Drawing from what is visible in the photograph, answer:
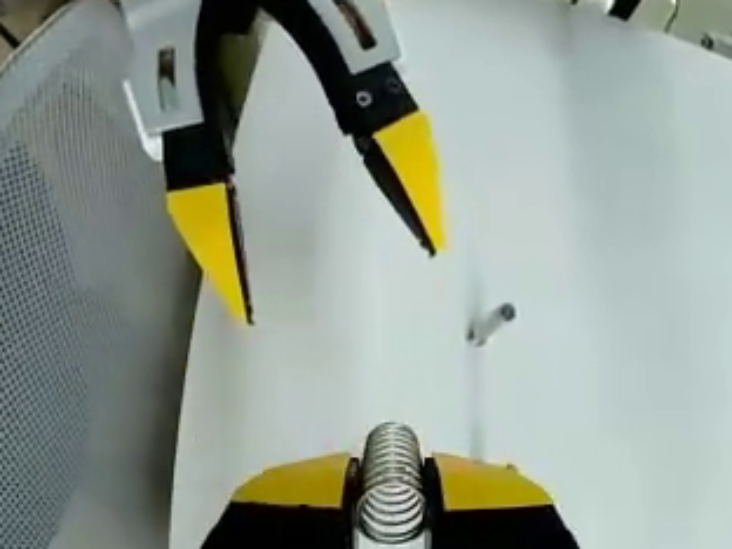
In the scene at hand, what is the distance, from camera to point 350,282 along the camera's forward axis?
1.123 feet

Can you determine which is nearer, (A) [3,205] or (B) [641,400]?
(A) [3,205]

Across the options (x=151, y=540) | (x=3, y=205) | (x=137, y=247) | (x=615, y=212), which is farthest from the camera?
(x=615, y=212)

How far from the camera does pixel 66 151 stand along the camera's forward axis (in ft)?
0.788

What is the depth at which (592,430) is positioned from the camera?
320mm

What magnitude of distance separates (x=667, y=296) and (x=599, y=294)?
7.3 centimetres

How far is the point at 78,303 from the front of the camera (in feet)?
0.872

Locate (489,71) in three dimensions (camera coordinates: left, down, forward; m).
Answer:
(-0.117, -0.193, 0.435)

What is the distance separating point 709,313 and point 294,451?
0.364 m

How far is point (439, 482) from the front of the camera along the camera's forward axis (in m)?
0.100

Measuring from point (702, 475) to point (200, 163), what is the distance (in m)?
0.415

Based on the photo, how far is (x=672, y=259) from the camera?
38.1 cm

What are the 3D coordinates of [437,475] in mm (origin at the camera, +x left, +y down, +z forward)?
(-16, 45, 104)

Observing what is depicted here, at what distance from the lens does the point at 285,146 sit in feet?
1.242

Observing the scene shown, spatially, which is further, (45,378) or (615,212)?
(615,212)

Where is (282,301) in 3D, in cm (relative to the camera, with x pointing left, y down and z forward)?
(5.6, 1.8, 33.2)

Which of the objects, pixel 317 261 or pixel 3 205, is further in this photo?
pixel 317 261

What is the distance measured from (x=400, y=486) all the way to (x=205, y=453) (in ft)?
0.720

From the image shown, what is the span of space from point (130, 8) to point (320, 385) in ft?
0.798

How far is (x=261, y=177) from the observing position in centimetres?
36.6

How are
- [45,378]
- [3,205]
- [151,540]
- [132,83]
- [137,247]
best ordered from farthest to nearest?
1. [137,247]
2. [151,540]
3. [45,378]
4. [3,205]
5. [132,83]

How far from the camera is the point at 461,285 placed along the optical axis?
1.151ft

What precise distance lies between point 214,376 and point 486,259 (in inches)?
8.25
